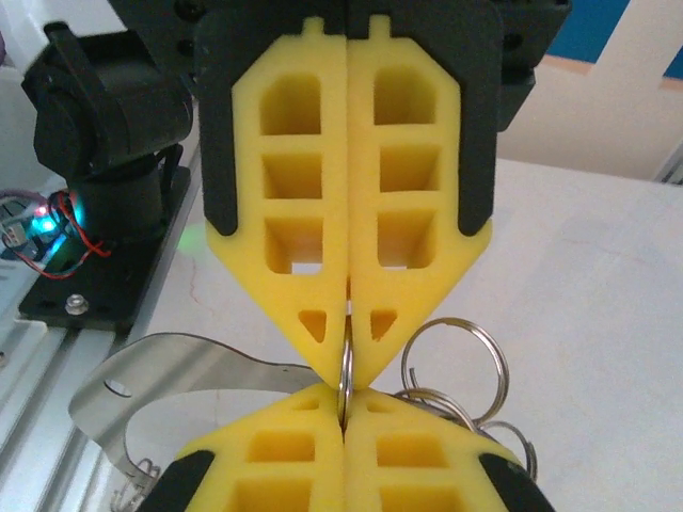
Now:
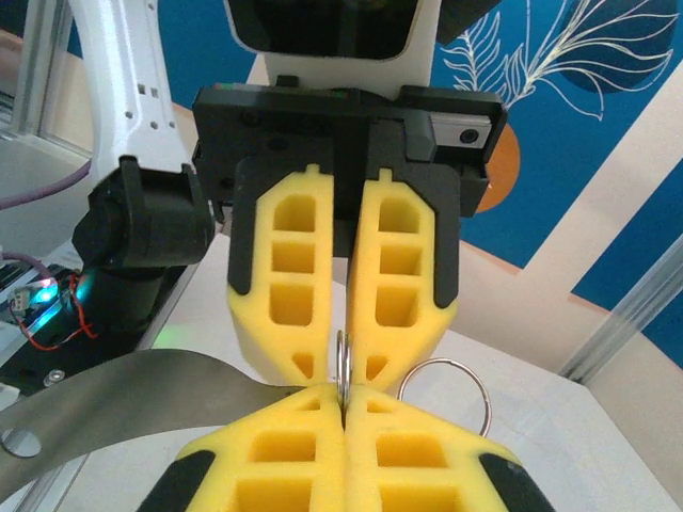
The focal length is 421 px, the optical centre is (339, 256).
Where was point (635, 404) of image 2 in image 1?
out of view
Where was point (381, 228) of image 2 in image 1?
moved
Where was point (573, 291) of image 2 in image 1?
[666, 74]
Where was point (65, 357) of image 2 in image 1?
[81, 282]
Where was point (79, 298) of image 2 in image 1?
[78, 220]
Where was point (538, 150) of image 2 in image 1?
out of view
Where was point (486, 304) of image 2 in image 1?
[553, 121]
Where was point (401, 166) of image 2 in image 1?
moved
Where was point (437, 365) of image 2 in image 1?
[508, 202]
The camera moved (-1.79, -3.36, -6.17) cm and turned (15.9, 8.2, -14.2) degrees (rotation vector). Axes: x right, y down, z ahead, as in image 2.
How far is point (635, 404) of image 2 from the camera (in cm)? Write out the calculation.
In image 1: out of view, so can't triangulate
Estimated depth ~ 69.9 cm
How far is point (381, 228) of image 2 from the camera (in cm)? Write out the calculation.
In image 1: it moved, so can't triangulate
Estimated depth ~ 12.1 cm
